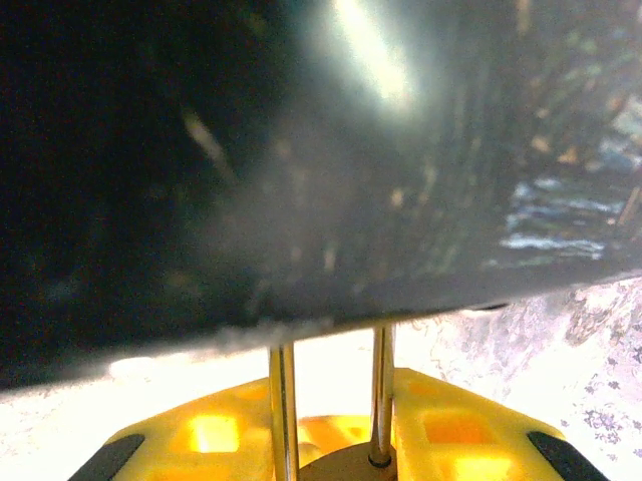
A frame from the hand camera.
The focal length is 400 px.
Question: What depth does the camera see the spot at pixel [328, 341] at?
A: 5.3 centimetres B: 16.6 centimetres C: 9.4 centimetres D: 3.0 centimetres
Answer: B

Question: Depth estimate for the spot at pixel [504, 442], please.
A: 5.8 centimetres B: 10.2 centimetres
Answer: A

Question: depth check: the spot at pixel [140, 409] beyond the spot at pixel [32, 409]?
A: No B: Yes
Answer: B

Question: Depth estimate for the spot at pixel [123, 384], please.
A: 4.0 centimetres B: 6.9 centimetres C: 11.9 centimetres
Answer: C

Question: From the camera's point of view, is the spot at pixel [447, 323] or the spot at pixel [18, 448] farther away?
A: the spot at pixel [447, 323] B: the spot at pixel [18, 448]
Answer: A

Question: Compute the norm of the vector from the spot at pixel [328, 341] to the spot at pixel [140, 409].
A: 7.4 centimetres B: 3.4 centimetres
Answer: A

